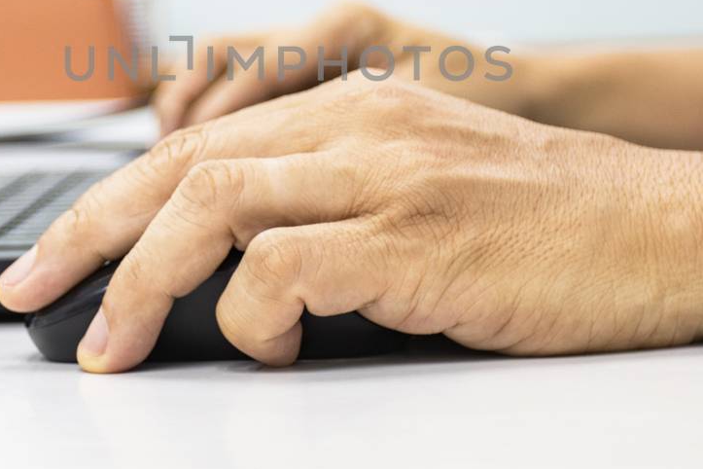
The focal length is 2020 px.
1. How far does the camera sit from the black computer mouse seen at [203, 325]? Round it. Say it as you would aloud.
forty-eight centimetres
